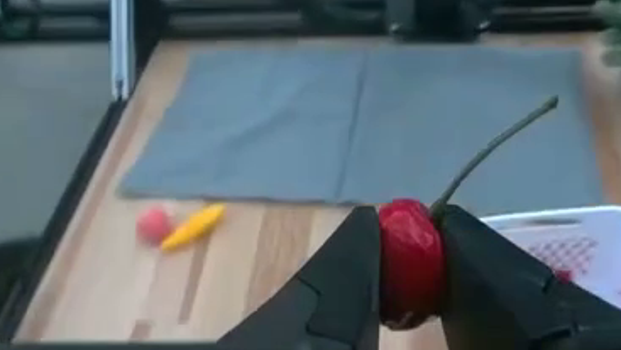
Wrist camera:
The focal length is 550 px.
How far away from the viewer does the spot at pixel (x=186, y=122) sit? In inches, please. Approximately 24 inches.
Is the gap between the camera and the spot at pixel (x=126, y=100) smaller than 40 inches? yes
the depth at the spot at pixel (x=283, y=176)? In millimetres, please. About 539 millimetres.
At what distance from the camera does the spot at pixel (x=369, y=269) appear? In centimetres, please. The spot at pixel (x=369, y=269) sits about 8 centimetres away.
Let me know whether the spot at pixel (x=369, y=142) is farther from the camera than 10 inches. yes
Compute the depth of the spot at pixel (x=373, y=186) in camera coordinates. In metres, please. Roughly 0.51 metres.
